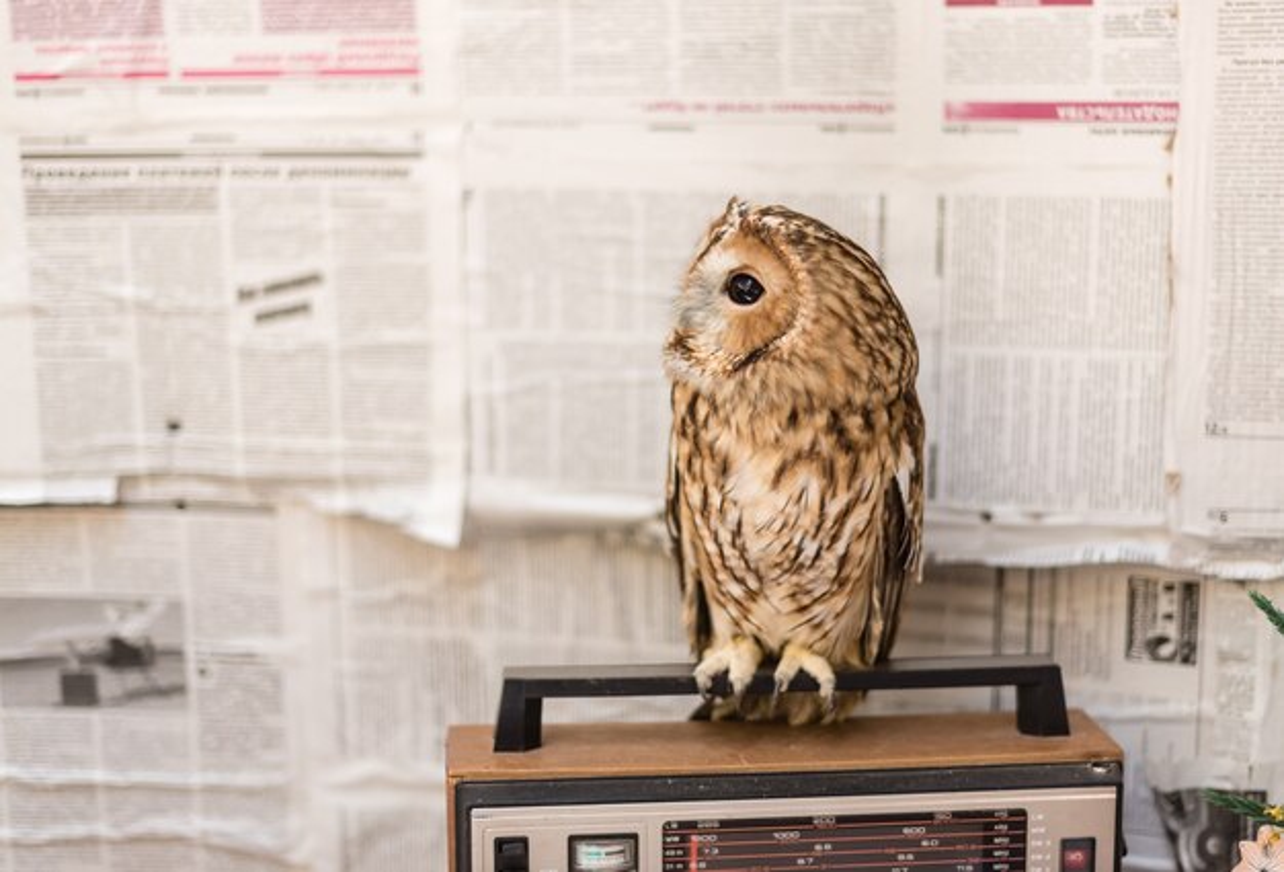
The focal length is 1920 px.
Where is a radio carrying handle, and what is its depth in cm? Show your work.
Position in the image: (684, 684)
Edge pixels: (499, 700), (1061, 684)
Size in the image = sqrt((1061 - 499)^2 + (700 - 684)^2) = 562 px
True size ≈ 31.0 cm
Distance from the camera = focal length * true size / size in the image = 1920 * 31.0 / 562 = 105.9 cm
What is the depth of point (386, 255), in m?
1.220
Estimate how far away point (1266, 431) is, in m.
1.160
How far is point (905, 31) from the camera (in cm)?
116.6
